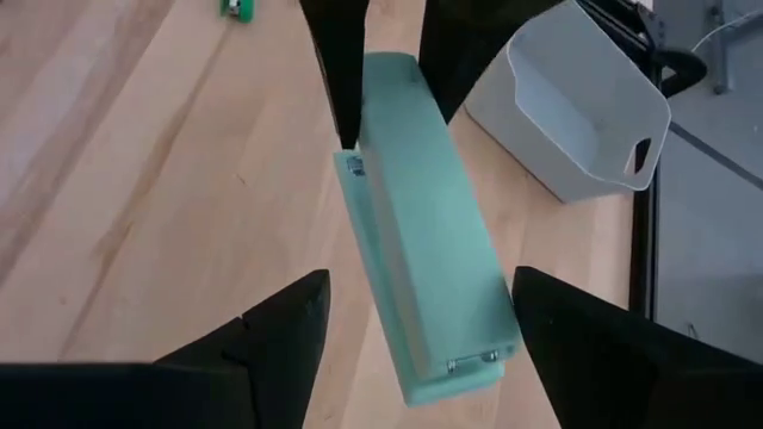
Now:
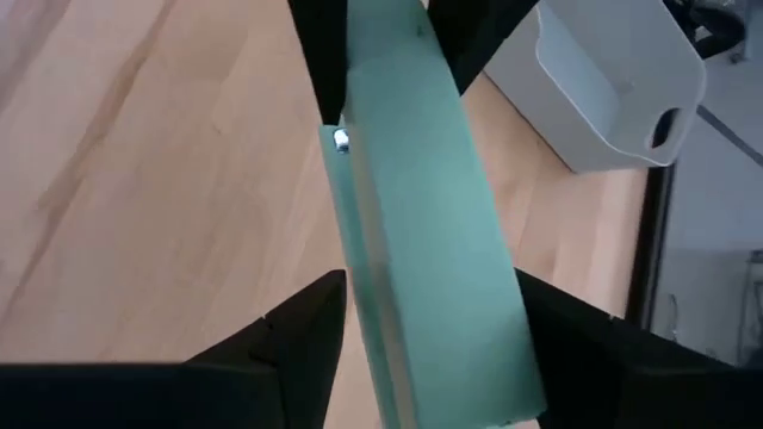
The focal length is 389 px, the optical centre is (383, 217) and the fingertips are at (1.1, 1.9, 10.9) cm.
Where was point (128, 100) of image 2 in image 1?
[169, 158]
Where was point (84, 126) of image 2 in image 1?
[131, 185]
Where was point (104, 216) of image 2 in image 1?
[147, 259]
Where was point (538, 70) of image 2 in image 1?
[518, 114]
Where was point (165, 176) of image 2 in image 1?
[198, 223]
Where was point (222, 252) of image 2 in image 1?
[248, 286]
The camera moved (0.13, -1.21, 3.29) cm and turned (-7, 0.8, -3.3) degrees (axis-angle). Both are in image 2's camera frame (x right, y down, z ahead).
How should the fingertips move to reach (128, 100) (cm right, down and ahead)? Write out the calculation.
Match in image 1: (169, 158)
Lens distortion: small
With the camera's turn undone = (169, 158) rotated by (7, -0.8, 3.3) degrees = (161, 95)
Disparity in x = 161 - 128 = 33 px
Pixels from centre = 161 - 383 = -222 px
Depth = (focal length × move right - pixels from centre × move ahead) / disparity = (389 × 0.13 - (-222) × 3.29) / 33 = (50.57 - (-730.38)) / 33 = 780.95 / 33 = 23.7 cm
Right of the camera ≈ -15.7 cm
Down from the camera ≈ -7.2 cm
From the fingertips = (right, down, depth) - fingertips = (-15.7, -7.2, 23.7) - (1.1, 1.9, 10.9) = (-16.8, -9.1, 12.8) cm
Would closing now pinch that exact spot? no
